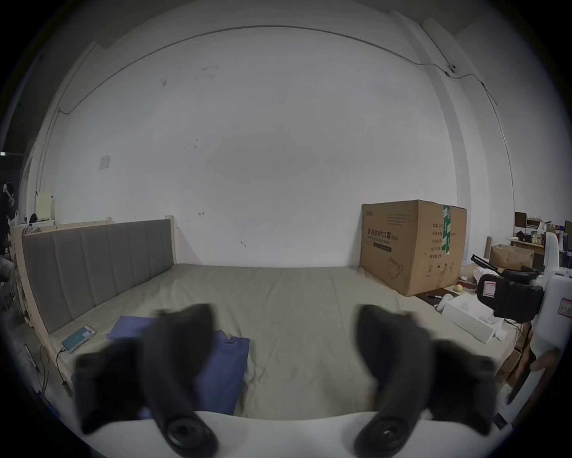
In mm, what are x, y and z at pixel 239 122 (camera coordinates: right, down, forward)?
(-371, -852, 1135)

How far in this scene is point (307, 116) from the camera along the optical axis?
115.7cm

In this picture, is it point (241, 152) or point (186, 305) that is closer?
point (186, 305)

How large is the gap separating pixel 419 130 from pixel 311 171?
1316 mm

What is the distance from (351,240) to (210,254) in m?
1.105

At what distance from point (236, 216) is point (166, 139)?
0.981 metres

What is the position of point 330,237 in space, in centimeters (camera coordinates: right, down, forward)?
(33.4, 6.1, 126.1)

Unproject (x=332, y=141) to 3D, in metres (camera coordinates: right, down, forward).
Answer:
(0.366, -0.692, 1.188)

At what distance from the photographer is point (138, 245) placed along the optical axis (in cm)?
73.1

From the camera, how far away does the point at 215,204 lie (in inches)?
46.85

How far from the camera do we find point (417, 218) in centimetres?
66.1

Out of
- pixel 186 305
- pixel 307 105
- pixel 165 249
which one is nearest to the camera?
pixel 186 305

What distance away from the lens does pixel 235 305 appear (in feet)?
2.140

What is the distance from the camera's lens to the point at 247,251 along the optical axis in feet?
4.046

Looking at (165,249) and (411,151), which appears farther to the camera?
(411,151)

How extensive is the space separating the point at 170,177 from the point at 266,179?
2.659ft

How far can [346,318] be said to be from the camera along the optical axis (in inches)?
22.62

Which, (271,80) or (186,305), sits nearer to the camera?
(186,305)

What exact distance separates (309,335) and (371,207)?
38.80 inches

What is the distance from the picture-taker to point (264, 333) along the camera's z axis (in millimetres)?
488

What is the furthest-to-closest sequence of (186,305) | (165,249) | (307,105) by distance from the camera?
(307,105)
(165,249)
(186,305)

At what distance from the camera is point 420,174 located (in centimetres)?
123.1

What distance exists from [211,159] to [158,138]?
0.655 m
